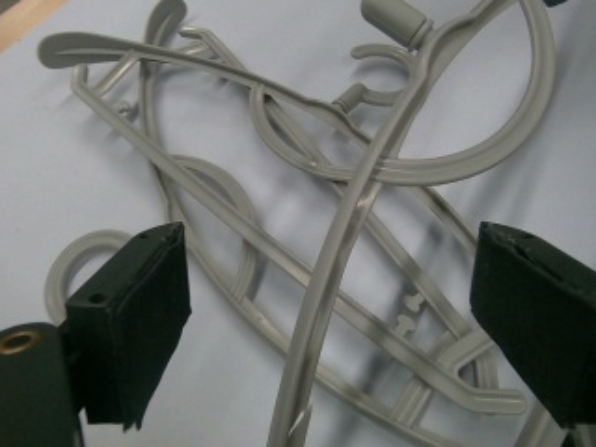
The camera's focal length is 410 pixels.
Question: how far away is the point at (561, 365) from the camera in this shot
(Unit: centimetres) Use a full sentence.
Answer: From the viewpoint of this photo, the point at (561, 365) is 7 cm away.

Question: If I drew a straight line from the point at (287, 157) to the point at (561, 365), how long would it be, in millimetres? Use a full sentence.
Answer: Between the point at (287, 157) and the point at (561, 365), the distance is 198 mm.

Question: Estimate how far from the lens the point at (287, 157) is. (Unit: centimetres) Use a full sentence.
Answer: The camera sees the point at (287, 157) at a depth of 25 cm.

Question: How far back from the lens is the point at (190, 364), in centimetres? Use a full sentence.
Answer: The depth of the point at (190, 364) is 21 cm.

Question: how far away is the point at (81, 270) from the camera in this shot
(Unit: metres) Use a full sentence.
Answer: From where the picture was taken, the point at (81, 270) is about 0.25 m away.

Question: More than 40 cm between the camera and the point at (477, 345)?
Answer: No.

